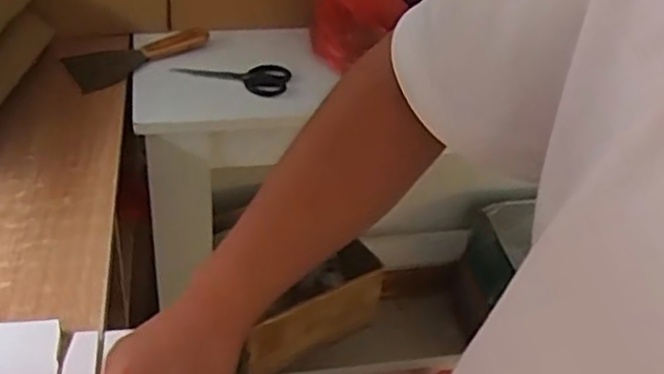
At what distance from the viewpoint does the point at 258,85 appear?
897 mm

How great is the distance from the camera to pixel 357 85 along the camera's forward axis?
425 mm

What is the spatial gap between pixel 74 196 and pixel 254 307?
33.4 cm

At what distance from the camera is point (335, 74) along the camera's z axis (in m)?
0.953

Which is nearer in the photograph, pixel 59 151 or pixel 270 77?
pixel 59 151

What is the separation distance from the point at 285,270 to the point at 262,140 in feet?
1.455

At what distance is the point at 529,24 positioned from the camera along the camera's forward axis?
1.029ft

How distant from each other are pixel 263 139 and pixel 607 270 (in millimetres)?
658

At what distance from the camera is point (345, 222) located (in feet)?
1.439

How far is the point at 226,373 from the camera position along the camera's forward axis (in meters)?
0.435

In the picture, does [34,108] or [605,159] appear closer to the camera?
[605,159]

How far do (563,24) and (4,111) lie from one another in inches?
25.80

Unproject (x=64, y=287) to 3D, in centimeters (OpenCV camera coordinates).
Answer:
(-23.2, 8.8, 58.7)

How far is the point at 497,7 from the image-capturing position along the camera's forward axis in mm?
326

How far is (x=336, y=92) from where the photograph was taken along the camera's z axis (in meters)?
0.433

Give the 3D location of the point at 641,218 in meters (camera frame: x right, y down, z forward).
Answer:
(0.092, 0.009, 0.218)

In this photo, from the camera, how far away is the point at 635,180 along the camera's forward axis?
22.0 centimetres

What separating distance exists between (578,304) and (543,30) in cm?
12.8

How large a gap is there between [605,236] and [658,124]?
3.9 centimetres

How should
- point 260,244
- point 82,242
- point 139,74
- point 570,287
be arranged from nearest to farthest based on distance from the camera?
point 570,287, point 260,244, point 82,242, point 139,74

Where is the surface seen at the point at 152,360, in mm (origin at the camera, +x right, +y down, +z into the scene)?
(-113, 109, 433)

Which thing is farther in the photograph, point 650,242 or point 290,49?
point 290,49

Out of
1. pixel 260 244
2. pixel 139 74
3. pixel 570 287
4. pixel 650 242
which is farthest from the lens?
pixel 139 74
